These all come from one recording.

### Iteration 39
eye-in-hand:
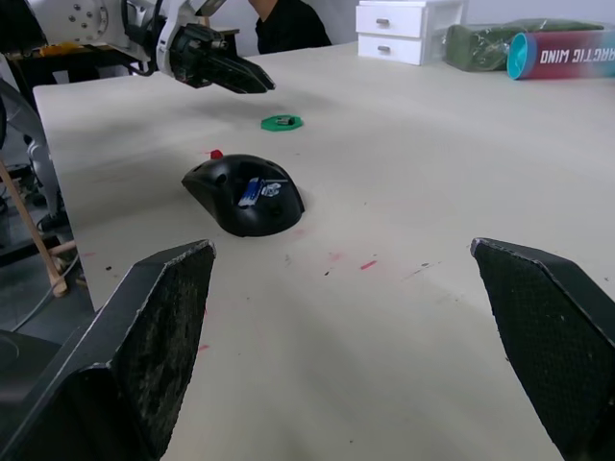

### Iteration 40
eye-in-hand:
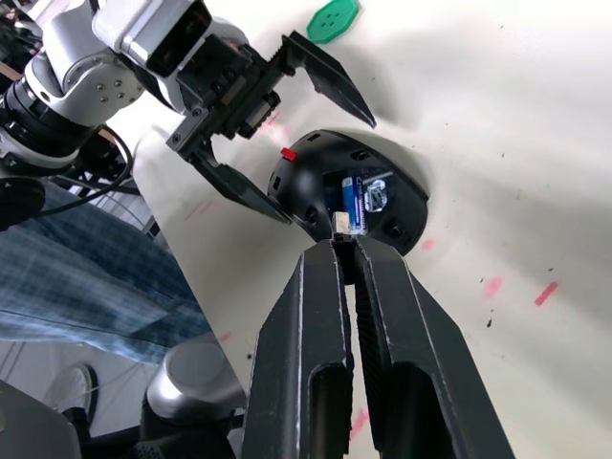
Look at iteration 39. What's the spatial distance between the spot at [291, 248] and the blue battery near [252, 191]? Roughly 4.9cm in a straight line.
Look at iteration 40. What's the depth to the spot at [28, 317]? It's 71.4cm away.
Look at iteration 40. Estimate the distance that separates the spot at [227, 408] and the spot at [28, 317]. Just about 56.9cm.
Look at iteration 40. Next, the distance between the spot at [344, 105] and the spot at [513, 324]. roughly 14.7cm
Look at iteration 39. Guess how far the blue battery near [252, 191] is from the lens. I'd estimate 24.9cm.
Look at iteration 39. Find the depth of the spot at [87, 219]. Looks like 27.5cm.
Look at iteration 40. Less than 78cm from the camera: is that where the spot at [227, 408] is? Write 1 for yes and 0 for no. 1
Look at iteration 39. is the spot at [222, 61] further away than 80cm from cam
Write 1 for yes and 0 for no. 0
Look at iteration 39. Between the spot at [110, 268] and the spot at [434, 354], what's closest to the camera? The spot at [434, 354].
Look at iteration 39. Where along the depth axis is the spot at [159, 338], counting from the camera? Depth: 6.7cm.
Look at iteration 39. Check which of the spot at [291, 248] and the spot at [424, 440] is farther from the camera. The spot at [291, 248] lies farther out.
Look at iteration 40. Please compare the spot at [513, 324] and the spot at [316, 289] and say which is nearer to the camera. The spot at [316, 289].
